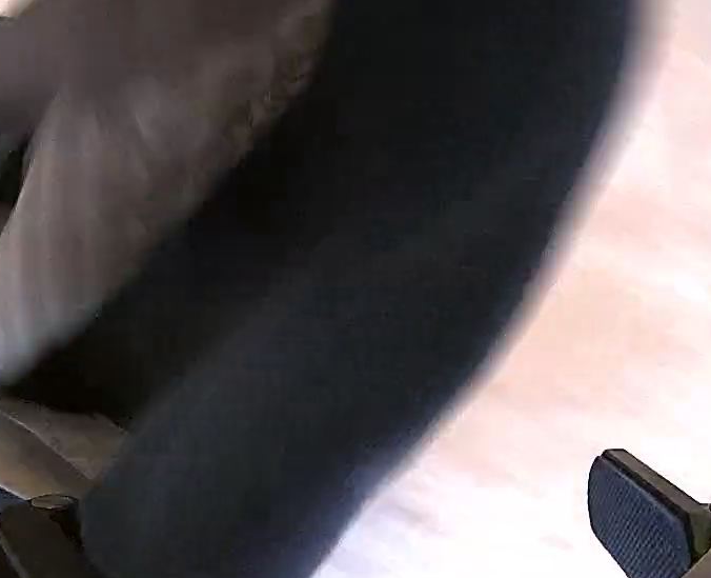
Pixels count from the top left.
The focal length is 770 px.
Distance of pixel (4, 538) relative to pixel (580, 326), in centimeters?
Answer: Close to 33.8 cm.
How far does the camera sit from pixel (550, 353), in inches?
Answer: 14.8 in, roughly.
